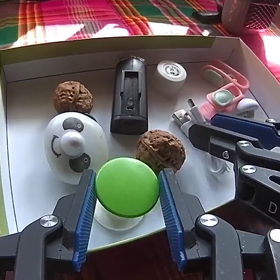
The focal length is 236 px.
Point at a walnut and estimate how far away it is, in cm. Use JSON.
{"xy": [160, 149], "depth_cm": 13.7}
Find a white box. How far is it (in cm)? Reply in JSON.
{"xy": [112, 48], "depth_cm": 19.2}
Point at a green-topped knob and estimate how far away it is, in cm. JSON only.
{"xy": [127, 186], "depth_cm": 11.3}
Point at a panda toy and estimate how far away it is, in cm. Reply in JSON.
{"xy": [75, 146], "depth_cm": 13.3}
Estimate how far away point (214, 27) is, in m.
0.320
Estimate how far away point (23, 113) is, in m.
0.165
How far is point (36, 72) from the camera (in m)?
0.184
